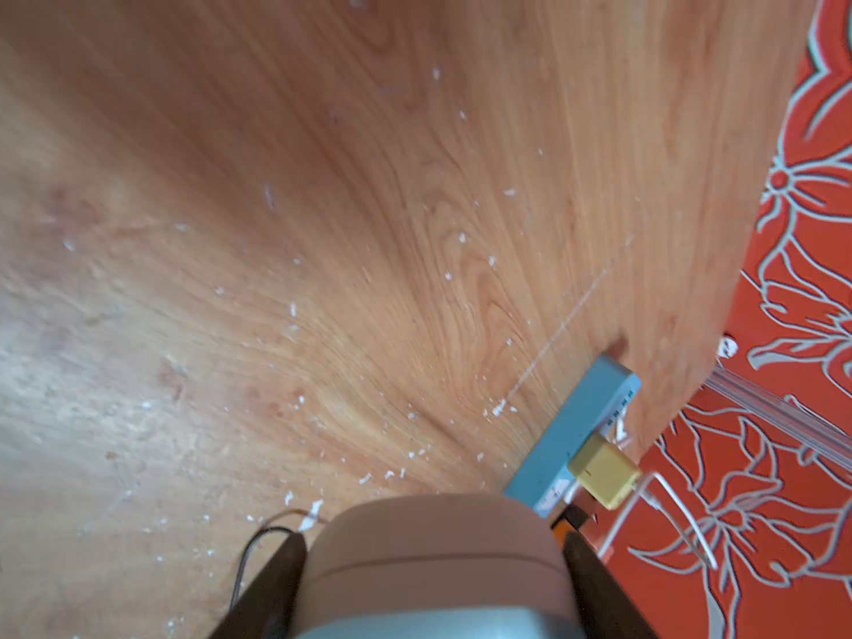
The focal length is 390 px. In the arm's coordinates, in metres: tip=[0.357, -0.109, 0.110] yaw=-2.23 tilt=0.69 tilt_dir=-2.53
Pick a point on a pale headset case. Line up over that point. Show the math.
Pale headset case: pixel (436, 574)
Going straight down, the gripper lands at: (432, 552)
Offset right in the image ≈ -0.008 m
Offset up in the image ≈ 0.024 m, after correcting for the viewing angle (in raw pixels, the point is below the landing spot)
Image right, in the arm's axes = (cos(yaw), sin(yaw)) = (cos(-2.23), sin(-2.23)) = (-0.612, -0.790)
Image up, in the arm's axes = (-sin(yaw), cos(yaw)) = (0.790, -0.612)
Move = offset right × image right + offset up × image up = -0.008 × (-0.612, -0.790) + 0.024 × (0.790, -0.612) = (0.024, -0.008) m
New position = tip + move = (0.357, -0.109) + (0.024, -0.008) = (0.381, -0.117) m
Length of the move = √(0.024² + (-0.008)²) = 0.025 m
Already lined up (within 0.02 m)? 0.025 ≥ 0.02, so no
